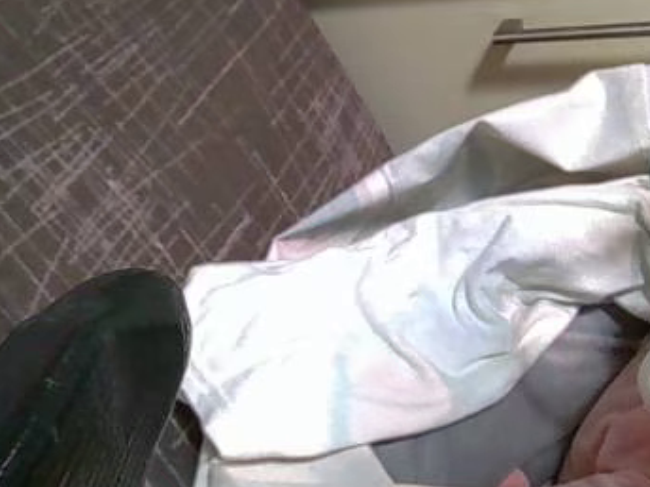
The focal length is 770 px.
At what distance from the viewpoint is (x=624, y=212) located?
40.6cm

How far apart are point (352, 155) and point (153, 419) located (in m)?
0.512

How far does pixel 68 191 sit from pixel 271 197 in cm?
15.5

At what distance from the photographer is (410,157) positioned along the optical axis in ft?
1.465

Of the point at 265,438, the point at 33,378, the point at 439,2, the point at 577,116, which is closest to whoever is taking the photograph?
the point at 33,378

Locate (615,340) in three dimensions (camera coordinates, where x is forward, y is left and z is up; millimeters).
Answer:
(428, -166, -56)

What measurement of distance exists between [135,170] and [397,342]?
18.0cm

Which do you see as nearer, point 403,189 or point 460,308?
point 460,308

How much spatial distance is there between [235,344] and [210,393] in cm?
2.7

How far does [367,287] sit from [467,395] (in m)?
0.078

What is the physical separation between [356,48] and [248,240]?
8.41 inches

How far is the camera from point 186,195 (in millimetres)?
470

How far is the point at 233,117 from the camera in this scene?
512 millimetres

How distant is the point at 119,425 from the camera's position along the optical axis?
0.267 feet

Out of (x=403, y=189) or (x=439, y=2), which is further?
(x=439, y=2)

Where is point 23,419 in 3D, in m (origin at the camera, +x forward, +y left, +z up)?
(0.065, 0.025, -0.015)

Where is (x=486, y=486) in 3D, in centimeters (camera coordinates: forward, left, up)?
(38.1, -8.1, -12.2)

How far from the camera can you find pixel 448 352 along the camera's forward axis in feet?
1.300

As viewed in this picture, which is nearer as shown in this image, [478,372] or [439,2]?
[478,372]

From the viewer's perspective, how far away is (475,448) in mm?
380

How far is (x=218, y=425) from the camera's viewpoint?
1.142ft

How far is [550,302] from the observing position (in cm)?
42.1

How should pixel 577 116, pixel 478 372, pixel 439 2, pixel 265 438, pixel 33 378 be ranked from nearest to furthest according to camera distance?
pixel 33 378 < pixel 265 438 < pixel 478 372 < pixel 577 116 < pixel 439 2
